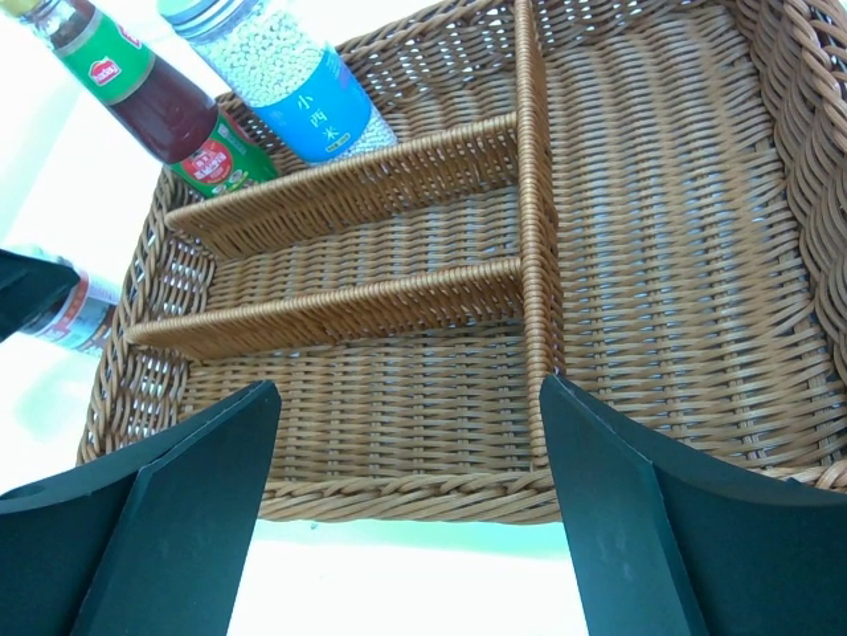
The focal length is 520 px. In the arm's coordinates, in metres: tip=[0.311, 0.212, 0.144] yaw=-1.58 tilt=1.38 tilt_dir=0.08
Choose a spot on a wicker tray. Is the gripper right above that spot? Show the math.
Wicker tray: pixel (698, 142)
Going straight down, the gripper lands at: (525, 468)
Offset right in the picture ≈ 0.110 m
Offset up in the picture ≈ 0.151 m
Picture right, in the arm's axes = (cos(yaw), sin(yaw)) = (cos(-1.58), sin(-1.58)) = (-0.009, -1.000)
Picture up, in the arm's axes = (-sin(yaw), cos(yaw)) = (1.000, -0.009)
Move = offset right × picture right + offset up × picture up = 0.110 × (-0.009, -1.000) + 0.151 × (1.000, -0.009) = (0.150, -0.111) m
Goal = tip + move = (0.311, 0.212) + (0.150, -0.111) = (0.461, 0.101) m
Distance to move = √(0.150² + (-0.111)²) = 0.187 m
Lined up (within 0.02 m)? 0.187 ≥ 0.02, so no
